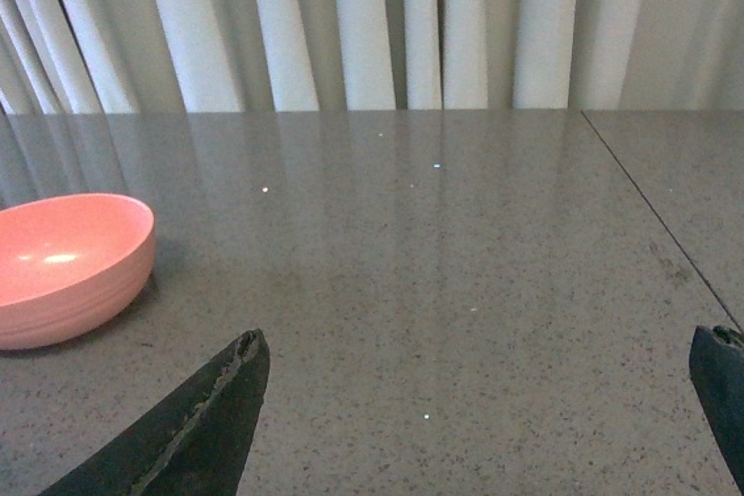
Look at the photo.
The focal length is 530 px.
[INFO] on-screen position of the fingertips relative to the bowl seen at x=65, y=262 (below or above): below
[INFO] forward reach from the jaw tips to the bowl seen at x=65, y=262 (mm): 241
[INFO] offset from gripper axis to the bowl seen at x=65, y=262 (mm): 272 left, 148 down
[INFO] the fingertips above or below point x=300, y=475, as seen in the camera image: above
